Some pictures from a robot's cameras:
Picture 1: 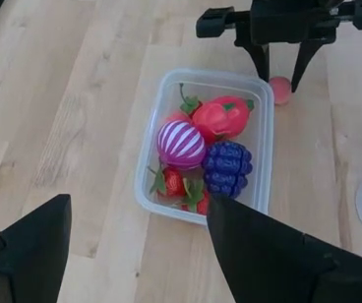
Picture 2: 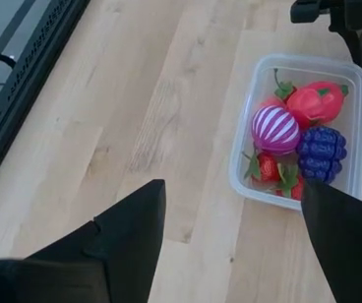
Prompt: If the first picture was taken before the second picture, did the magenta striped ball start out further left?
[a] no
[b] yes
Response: [b]

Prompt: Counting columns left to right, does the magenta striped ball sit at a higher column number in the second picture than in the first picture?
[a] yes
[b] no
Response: [a]

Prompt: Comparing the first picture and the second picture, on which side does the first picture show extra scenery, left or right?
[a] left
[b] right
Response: [b]

